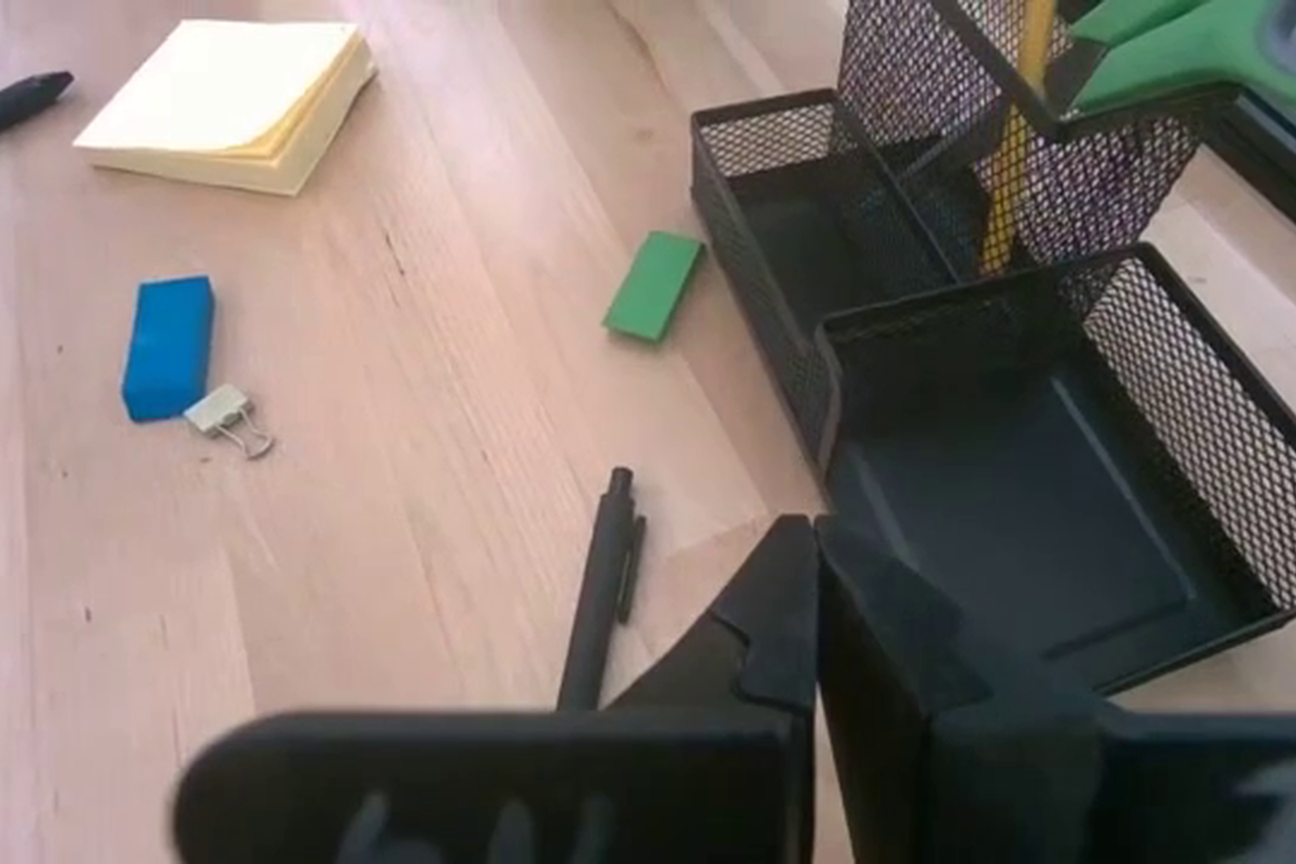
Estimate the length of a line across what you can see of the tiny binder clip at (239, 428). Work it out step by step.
Physical size: about 2.4 cm
Edges: (207, 396), (263, 452)
Size in the image = sqrt((263 - 207)^2 + (452 - 396)^2) = 79 px
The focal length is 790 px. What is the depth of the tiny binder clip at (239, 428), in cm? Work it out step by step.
Depth = focal length * physical size / size in the image = 790 * 2.4 / 79 = 24.0 cm
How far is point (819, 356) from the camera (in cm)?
20.1
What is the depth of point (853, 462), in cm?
23.5
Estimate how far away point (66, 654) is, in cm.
19.7
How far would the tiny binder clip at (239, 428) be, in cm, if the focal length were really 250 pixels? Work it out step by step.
Depth = focal length * physical size / size in the image = 250 * 2.4 / 79 = 7.6 cm
